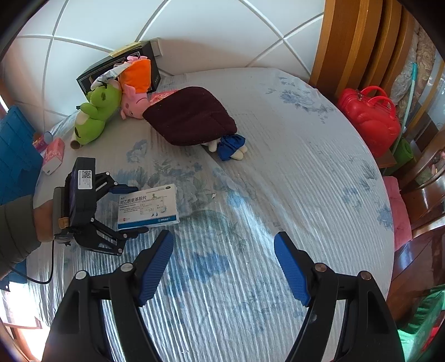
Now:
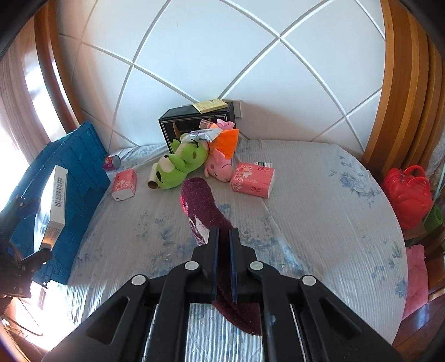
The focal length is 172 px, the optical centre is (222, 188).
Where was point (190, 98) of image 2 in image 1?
[107, 50]
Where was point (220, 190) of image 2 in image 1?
[137, 128]
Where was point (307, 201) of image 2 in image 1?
[238, 118]
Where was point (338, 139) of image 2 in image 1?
[278, 63]
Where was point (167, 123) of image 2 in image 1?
[84, 80]
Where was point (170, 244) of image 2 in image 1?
hidden
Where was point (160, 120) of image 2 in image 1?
[78, 78]
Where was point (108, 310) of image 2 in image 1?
on the gripper
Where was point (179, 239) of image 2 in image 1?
hidden
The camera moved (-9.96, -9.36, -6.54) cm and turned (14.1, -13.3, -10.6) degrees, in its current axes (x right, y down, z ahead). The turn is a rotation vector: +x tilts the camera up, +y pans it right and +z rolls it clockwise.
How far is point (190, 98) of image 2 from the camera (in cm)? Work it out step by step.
Match in image 1: (107, 50)
Lens distortion: too large to triangulate
Estimated depth ≈ 64.8 cm
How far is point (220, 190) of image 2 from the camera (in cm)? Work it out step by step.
Match in image 1: (137, 128)
Lens distortion: too large to triangulate
Estimated depth ≈ 55.1 cm
